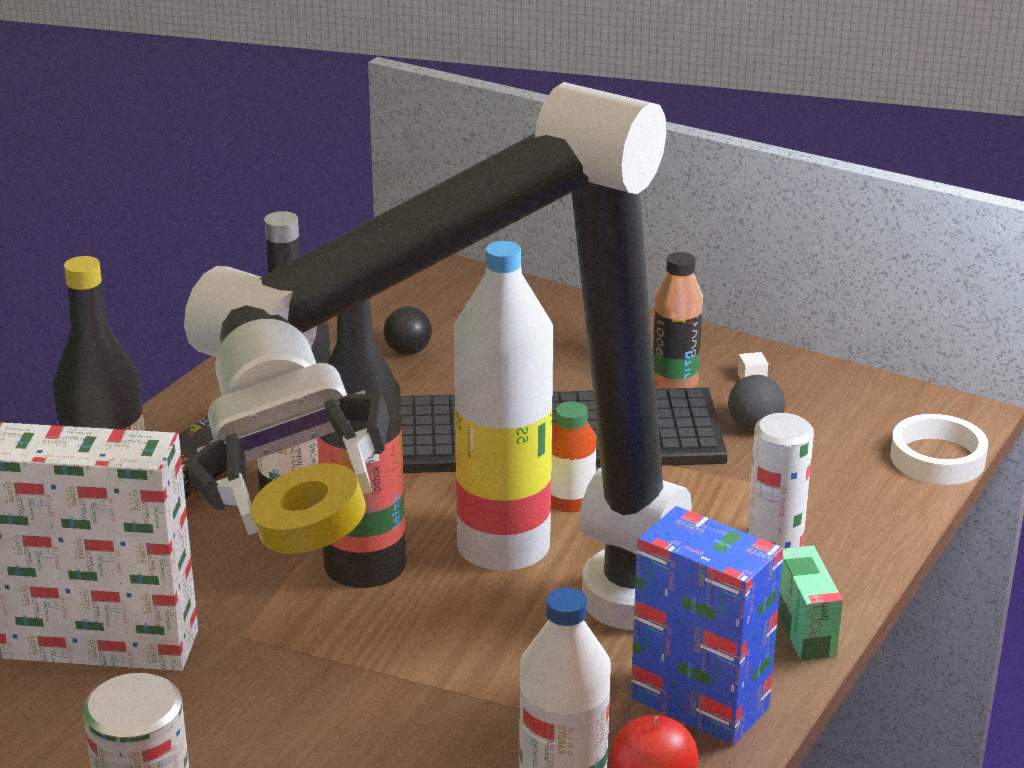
Input: depth from camera for the box at <705, 623>
Output: 5 feet
Input: camera to the ball at <755, 400> distance pls
Output: 7 feet
Input: is point <137, 661> behind point <1001, 350> depth-wise
Output: No
Input: Along the viewing direction, how far away is point <369, 503>?
Output: 6 feet
